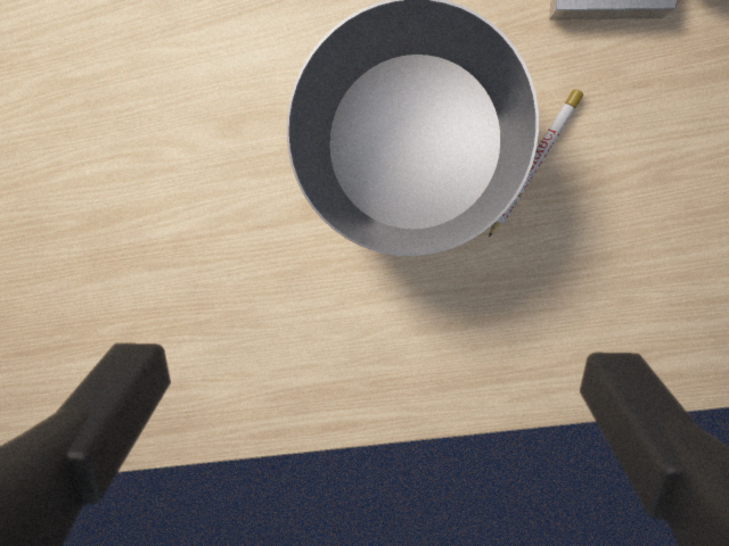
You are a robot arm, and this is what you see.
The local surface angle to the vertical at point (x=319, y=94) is 6 degrees.
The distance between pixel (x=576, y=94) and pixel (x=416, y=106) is 10.3 centimeters.
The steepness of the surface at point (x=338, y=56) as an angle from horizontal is 86 degrees.
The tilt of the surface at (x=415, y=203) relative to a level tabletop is 0 degrees.
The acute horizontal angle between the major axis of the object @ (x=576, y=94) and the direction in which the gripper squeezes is 61 degrees.
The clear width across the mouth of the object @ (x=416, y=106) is 13.3 centimeters.
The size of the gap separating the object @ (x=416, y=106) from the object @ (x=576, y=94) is 1.3 centimeters.
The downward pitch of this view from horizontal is 78 degrees.
